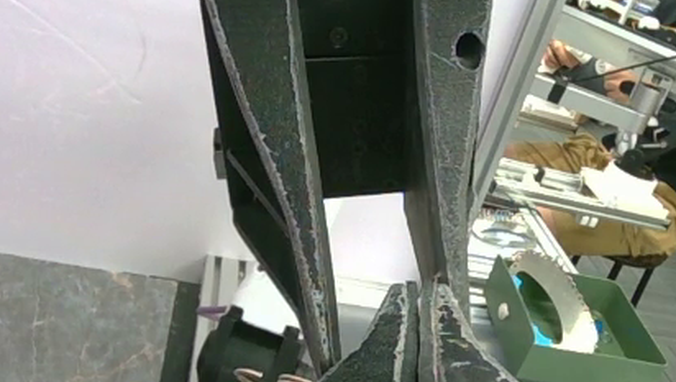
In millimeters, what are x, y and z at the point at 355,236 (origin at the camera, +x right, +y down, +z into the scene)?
(25, 59, 909)

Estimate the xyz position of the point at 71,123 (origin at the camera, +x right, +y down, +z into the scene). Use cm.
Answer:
(-28.4, -7.2, 80.9)

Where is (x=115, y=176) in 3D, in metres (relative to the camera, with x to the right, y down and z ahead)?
(-0.247, -0.016, 0.840)

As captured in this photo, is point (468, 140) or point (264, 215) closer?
point (468, 140)

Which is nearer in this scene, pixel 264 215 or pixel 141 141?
pixel 264 215

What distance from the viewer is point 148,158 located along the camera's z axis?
834mm

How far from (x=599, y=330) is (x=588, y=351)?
0.139 m

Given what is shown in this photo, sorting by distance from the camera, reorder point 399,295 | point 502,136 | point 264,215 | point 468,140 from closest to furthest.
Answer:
1. point 399,295
2. point 468,140
3. point 264,215
4. point 502,136

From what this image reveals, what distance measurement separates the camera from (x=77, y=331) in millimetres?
735

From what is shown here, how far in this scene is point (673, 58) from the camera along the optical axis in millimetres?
887

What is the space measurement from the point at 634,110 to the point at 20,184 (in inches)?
30.16

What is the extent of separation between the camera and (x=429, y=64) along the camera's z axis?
0.581 ft

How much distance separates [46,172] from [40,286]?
0.423ft

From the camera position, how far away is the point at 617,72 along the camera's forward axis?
968 mm

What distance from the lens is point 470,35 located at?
7.08 inches

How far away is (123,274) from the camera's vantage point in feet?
2.752

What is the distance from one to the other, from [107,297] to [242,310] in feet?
0.897

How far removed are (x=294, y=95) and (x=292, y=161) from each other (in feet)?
0.052

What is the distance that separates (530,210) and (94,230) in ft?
2.615

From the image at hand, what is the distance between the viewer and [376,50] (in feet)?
0.665

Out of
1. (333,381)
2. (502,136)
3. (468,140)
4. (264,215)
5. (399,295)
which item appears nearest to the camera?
(333,381)

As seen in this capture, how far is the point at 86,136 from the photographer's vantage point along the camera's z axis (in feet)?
2.680

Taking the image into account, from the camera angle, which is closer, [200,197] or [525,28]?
[525,28]
